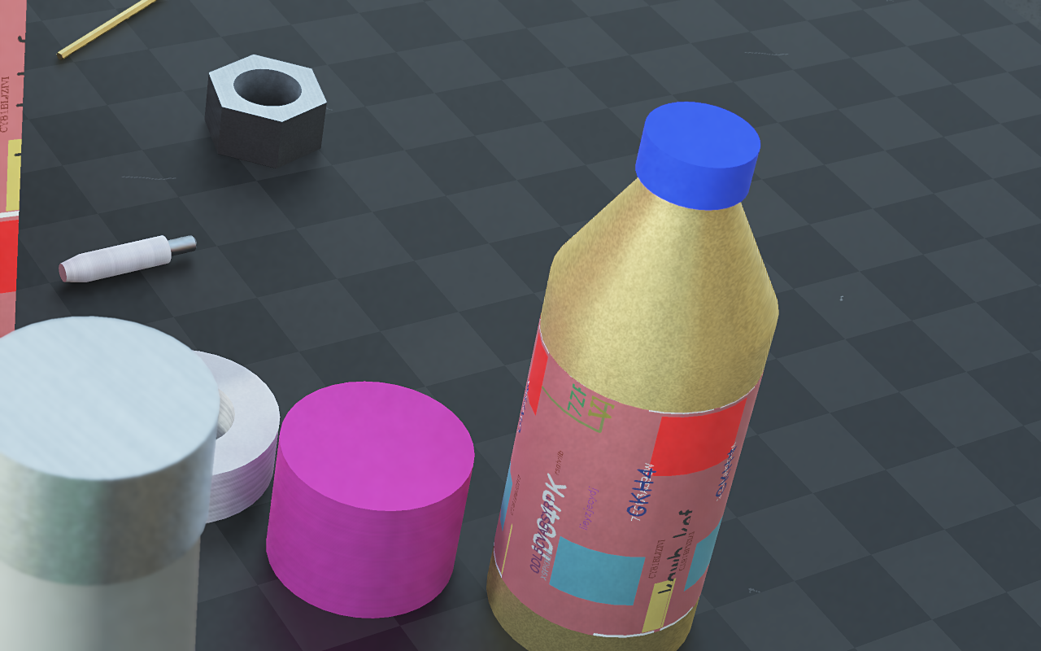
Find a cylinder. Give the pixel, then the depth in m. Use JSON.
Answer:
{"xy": [368, 499], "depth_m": 0.664}

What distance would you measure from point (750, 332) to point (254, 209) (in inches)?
10.46

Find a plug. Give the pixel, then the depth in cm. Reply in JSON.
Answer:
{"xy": [124, 258], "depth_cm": 78.9}

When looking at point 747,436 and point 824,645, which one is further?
point 747,436

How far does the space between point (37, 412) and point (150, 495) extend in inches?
0.66

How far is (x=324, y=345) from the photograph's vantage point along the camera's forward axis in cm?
78.2

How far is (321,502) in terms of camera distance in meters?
0.664

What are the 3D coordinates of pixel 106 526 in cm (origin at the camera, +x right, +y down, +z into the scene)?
(-4.8, 2.3, 27.8)

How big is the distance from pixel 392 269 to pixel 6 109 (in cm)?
23.7

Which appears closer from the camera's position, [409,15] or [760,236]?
[760,236]

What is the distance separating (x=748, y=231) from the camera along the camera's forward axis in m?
0.623

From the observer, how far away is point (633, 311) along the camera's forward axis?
0.613 m

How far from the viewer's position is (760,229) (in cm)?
87.6

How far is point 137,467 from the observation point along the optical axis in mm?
276

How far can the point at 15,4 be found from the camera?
58.4 cm

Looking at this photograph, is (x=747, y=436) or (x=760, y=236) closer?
(x=747, y=436)

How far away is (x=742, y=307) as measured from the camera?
61.9 centimetres

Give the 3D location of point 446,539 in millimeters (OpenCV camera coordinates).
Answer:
(-21, 61, 684)
